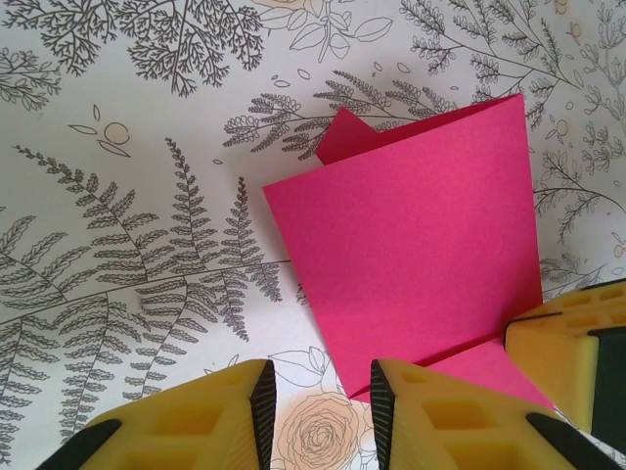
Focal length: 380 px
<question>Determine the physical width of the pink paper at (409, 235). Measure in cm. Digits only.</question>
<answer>9.2</answer>
